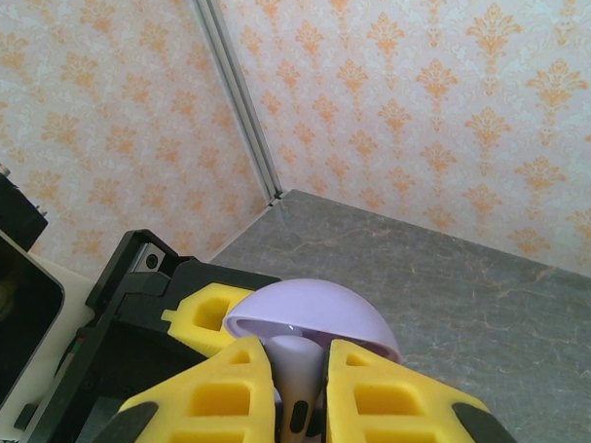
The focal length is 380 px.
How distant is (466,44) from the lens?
46.3 cm

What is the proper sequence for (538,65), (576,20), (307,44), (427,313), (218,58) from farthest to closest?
1. (218,58)
2. (307,44)
3. (427,313)
4. (538,65)
5. (576,20)

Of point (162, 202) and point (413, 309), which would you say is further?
point (162, 202)

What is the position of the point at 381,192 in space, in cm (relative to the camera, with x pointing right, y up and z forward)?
(16.5, 5.6, 72.8)

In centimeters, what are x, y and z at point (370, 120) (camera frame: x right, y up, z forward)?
(12.7, 17.2, 64.0)

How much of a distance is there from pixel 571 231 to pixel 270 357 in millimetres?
587

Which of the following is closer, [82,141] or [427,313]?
[427,313]

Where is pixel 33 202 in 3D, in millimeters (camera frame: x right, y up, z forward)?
(-412, 31, 602)

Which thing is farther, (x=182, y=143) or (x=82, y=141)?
(x=182, y=143)

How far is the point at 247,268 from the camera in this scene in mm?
751

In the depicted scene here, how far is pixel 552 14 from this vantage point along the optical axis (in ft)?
1.277

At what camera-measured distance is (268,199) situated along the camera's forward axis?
0.965 meters

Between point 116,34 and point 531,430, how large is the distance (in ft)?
2.640

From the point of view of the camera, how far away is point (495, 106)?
487 millimetres

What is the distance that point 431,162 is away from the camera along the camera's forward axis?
60.8 cm

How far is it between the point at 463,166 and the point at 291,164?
0.399 meters

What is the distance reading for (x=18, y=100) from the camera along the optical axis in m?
0.554

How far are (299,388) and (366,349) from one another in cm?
1.9

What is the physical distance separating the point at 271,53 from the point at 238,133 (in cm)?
21.5

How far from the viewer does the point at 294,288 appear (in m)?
0.098

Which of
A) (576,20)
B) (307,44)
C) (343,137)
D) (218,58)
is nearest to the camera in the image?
(576,20)

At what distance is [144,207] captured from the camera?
74.2 cm

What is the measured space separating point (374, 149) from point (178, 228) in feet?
1.427
